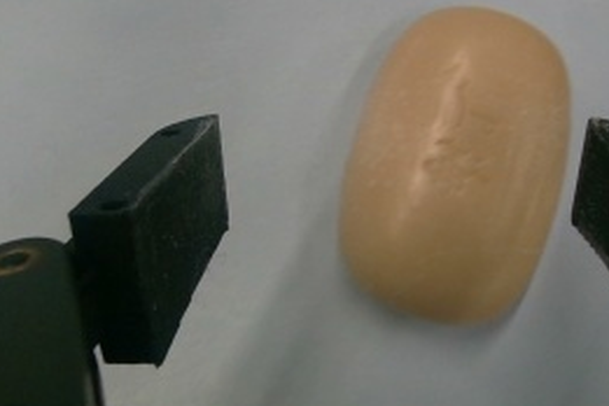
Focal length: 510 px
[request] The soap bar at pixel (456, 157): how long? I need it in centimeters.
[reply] My estimate is 9.1 centimeters.
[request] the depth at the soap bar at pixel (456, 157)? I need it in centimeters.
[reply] 13.6 centimeters.
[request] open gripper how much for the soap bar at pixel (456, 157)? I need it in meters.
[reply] roughly 0.057 meters
